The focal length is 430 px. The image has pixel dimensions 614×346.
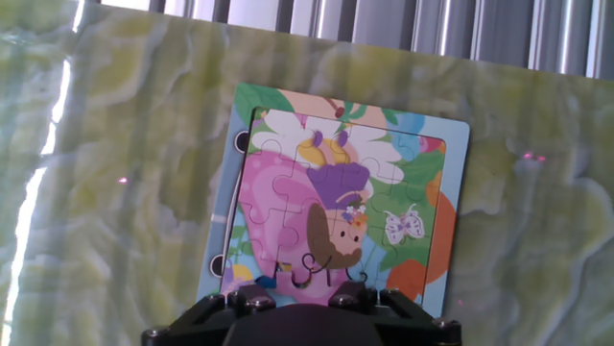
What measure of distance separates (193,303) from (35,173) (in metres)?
0.124

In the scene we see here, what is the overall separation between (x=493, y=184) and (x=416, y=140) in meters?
0.057

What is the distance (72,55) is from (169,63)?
60mm

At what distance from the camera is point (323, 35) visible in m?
0.281

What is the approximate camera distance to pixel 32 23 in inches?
10.65

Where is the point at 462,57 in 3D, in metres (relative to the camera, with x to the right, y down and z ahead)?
(0.100, -0.073, 0.284)

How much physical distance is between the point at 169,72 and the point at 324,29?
103 mm

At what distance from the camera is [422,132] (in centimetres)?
27.3

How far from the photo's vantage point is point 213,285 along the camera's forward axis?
0.862 feet

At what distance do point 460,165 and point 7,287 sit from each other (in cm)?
28.8

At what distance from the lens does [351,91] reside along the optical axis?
10.91 inches

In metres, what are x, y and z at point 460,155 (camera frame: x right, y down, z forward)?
(0.095, -0.009, 0.273)

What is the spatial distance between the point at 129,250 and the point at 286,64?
0.493 ft

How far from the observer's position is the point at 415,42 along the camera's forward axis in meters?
0.283

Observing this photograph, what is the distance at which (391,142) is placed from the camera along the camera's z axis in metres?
0.271

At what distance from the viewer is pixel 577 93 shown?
28.3cm

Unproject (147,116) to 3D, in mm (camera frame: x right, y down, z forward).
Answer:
(-101, -32, 271)

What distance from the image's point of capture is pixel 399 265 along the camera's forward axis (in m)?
0.268

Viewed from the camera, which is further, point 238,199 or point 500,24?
point 500,24
